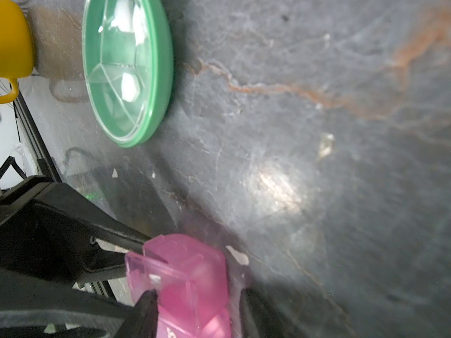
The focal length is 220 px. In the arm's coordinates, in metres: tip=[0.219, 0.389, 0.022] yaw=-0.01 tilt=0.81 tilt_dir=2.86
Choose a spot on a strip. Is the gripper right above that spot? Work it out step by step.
Strip: pixel (189, 286)
Where the gripper would land: (199, 300)
Error right in the picture ~ 0.002 m
Error up in the picture ~ 0.013 m
Picture right, in the arm's axes = (cos(yaw), sin(yaw)) = (cos(-0.01), sin(-0.01)) = (1.000, -0.010)
Picture up, in the arm's axes = (-sin(yaw), cos(yaw)) = (0.010, 1.000)
Move = error right * picture right + error up * picture up = 0.002 * (1.000, -0.010) + 0.013 * (0.010, 1.000) = (0.002, 0.013) m
Target = tip + move = (0.219, 0.389) + (0.002, 0.013) = (0.221, 0.402) m
Distance to move = sqrt(0.002**2 + 0.013**2) = 0.013 m
Lined up (within 0.02 m)? 0.013 < 0.02, so yes
